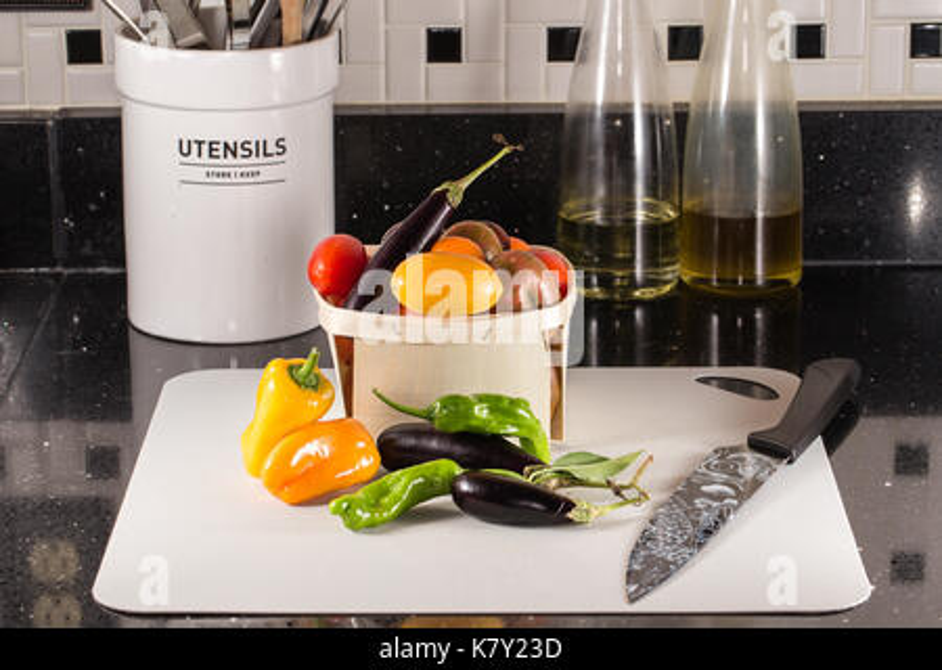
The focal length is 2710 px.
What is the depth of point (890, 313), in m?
1.90
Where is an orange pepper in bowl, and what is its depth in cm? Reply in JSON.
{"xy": [321, 461], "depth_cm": 156.8}
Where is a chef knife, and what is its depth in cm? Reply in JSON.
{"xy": [735, 478], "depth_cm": 159.9}
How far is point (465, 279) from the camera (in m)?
1.60
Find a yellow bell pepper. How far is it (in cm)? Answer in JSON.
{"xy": [285, 405], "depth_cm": 160.3}
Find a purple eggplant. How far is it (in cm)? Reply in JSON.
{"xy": [522, 501], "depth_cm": 152.9}
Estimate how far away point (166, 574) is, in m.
1.49
